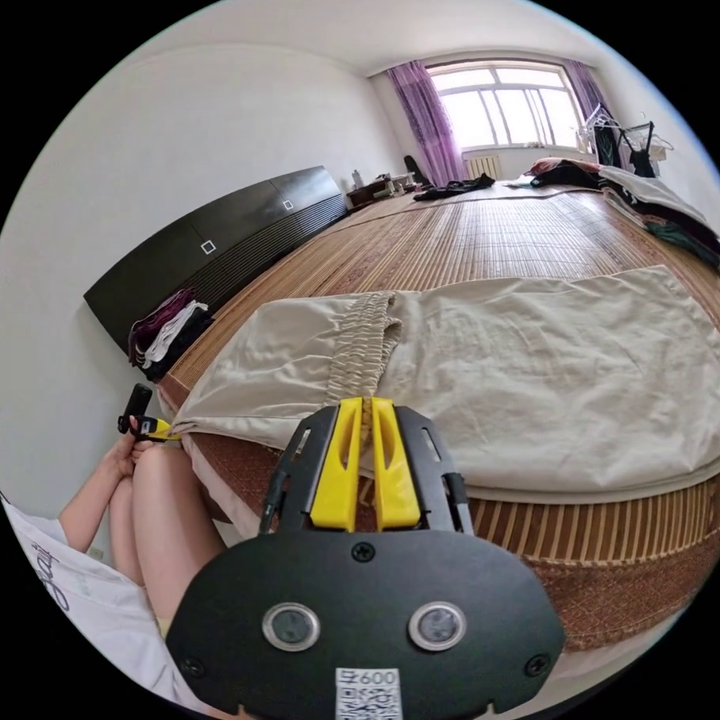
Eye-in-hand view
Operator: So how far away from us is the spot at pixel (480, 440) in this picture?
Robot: 249 millimeters
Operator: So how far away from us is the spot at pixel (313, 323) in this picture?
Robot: 596 millimeters
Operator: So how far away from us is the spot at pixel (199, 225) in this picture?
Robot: 1941 millimeters
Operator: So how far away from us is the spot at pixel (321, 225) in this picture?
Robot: 3347 millimeters
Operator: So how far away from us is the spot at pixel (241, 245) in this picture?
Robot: 2377 millimeters
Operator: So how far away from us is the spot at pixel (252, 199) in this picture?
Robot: 2403 millimeters
